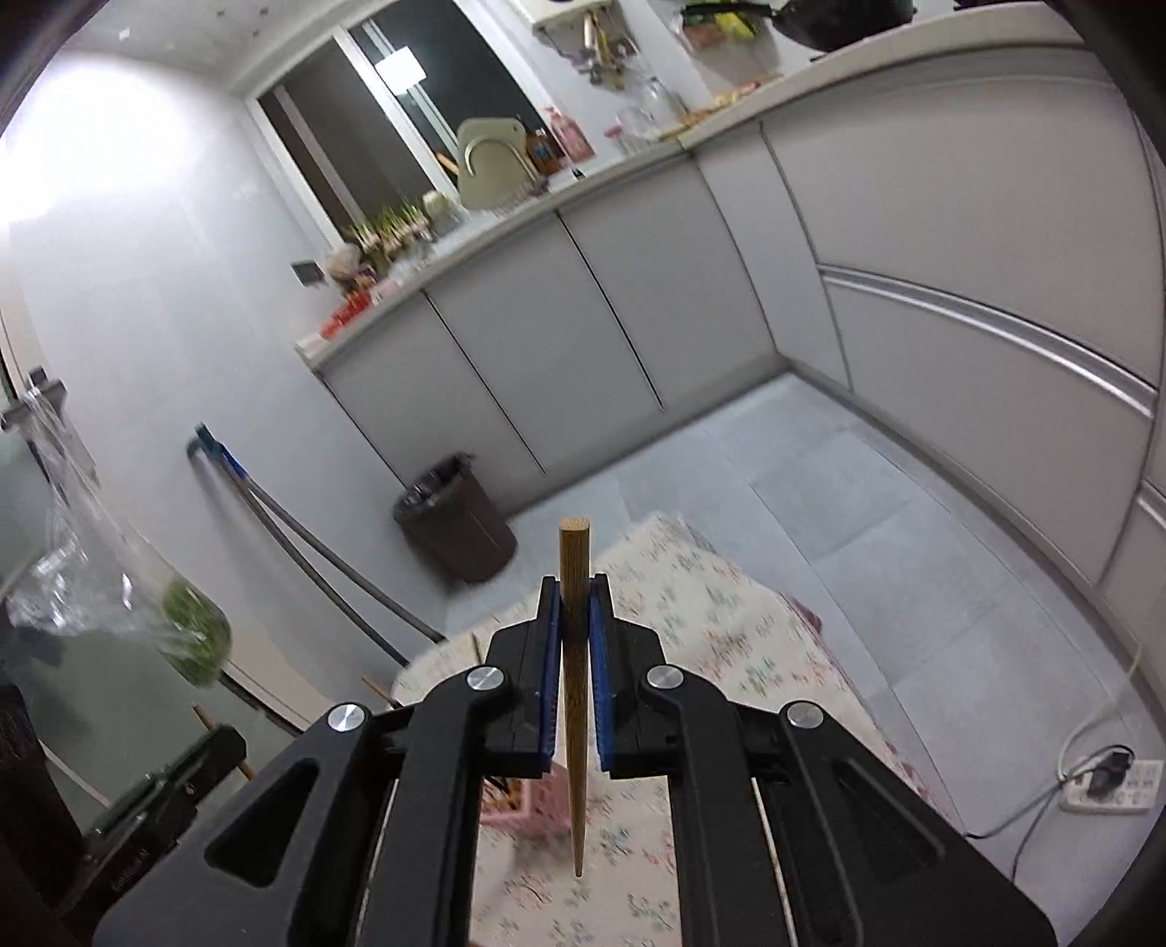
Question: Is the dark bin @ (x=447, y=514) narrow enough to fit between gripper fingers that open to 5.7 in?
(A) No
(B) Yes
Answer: (A) No

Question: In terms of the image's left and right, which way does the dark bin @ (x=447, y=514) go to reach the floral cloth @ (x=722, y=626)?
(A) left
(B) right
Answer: (B) right

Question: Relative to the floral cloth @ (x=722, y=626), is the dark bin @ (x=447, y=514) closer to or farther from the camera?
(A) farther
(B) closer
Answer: (A) farther

